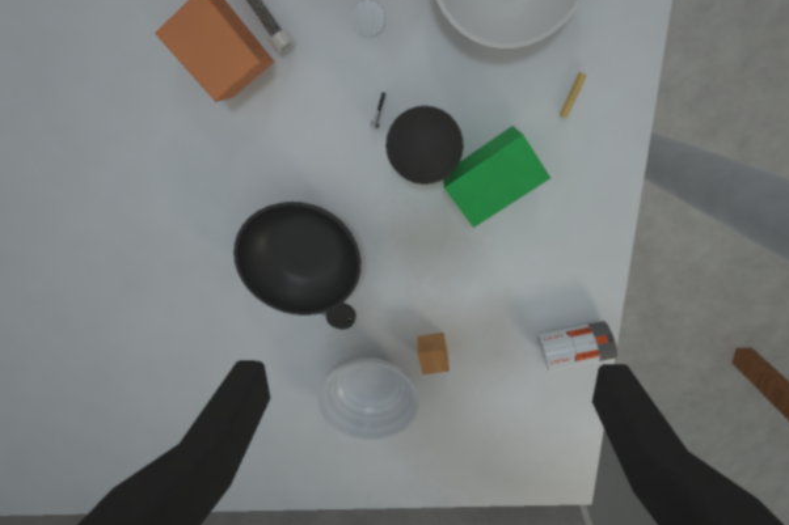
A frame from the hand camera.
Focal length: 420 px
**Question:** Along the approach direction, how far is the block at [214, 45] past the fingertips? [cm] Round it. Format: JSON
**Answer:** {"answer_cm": 21}

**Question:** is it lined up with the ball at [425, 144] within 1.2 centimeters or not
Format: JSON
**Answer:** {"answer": false}

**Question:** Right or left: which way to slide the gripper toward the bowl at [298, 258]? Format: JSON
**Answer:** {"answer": "left"}

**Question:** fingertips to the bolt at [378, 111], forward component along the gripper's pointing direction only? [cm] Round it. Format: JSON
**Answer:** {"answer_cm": 23}

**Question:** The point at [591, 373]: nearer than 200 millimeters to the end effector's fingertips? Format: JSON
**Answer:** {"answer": false}

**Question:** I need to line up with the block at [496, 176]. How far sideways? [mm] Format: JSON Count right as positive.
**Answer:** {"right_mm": 48}

